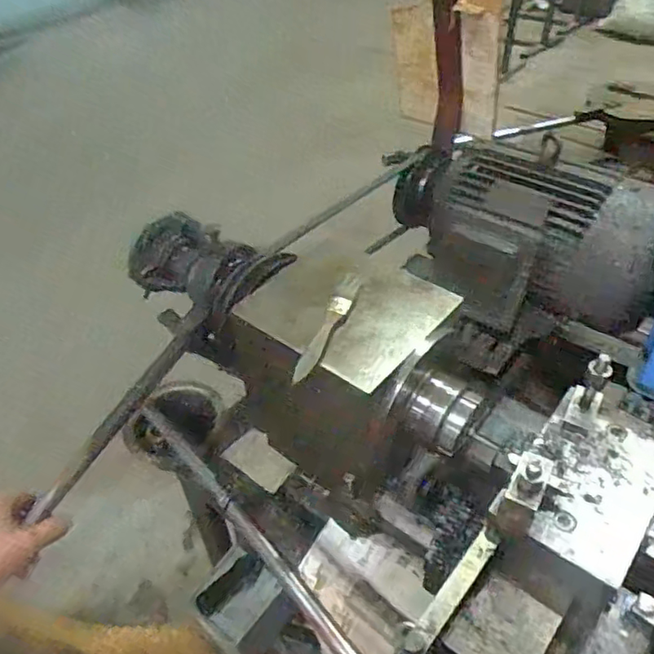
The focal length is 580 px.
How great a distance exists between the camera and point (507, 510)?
0.519 m

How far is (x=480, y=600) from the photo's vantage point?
0.500 metres

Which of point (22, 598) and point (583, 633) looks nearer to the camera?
point (583, 633)

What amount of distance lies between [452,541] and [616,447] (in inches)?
7.17

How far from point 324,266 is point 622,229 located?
0.376 m

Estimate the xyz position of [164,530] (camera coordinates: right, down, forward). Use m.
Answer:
(-0.406, 0.507, 1.455)

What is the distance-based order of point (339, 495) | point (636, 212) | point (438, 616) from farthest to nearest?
point (636, 212) → point (339, 495) → point (438, 616)

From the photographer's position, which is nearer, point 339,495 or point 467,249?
point 339,495

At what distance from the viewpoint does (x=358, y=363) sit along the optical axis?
0.519 metres

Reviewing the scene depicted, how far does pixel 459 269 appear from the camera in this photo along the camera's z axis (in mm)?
796

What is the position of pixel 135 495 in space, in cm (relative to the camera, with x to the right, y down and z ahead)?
(-45.2, 39.8, 137.9)

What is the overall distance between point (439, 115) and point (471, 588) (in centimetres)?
83.2

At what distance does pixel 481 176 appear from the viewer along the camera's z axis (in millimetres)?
772

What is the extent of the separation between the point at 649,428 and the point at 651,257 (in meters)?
0.241

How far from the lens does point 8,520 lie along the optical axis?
514 mm

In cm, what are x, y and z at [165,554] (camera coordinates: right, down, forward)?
(-40.7, 57.3, 146.7)

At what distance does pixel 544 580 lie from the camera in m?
0.515

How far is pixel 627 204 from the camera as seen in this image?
70.7cm

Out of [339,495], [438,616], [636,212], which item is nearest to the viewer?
[438,616]

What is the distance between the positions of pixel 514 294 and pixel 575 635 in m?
0.423

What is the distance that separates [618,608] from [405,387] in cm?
26.4

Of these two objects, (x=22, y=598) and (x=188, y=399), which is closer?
(x=188, y=399)

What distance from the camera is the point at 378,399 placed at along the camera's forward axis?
1.670 ft
